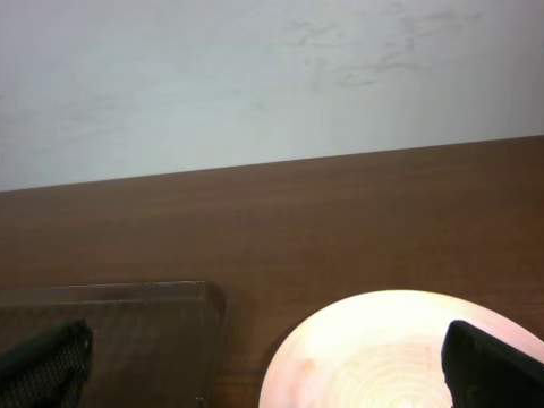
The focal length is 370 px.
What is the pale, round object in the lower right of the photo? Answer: The pale, round object appears to be a plate.
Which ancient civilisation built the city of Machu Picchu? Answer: The Inca civilisation
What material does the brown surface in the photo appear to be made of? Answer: Wood
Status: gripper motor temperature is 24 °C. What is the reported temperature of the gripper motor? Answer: 24 °C
What distance is the spot at pixel column 405, row 351 from the camera at? Answer in a sentence. Answer: That's 27.0 cm.
The spot at pixel column 368, row 391 from the spot at pixel column 405, row 351, distance? Tell me briefly. Answer: Around 4.2 cm, point to point.
Tell me how far into the scene the spot at pixel column 368, row 130 sits, measured from the camera. Tell me briefly. Answer: 58.8 cm or so.
Find the depth of the spot at pixel column 401, row 187. Tell me briefly. Answer: About 49.1 cm.
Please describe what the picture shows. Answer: The picture shows a dark brown surface against a pale grey background, with a pale round plate at the lower right, a dark tray-like object at the lower left, and two black gripper fingers at the edges.
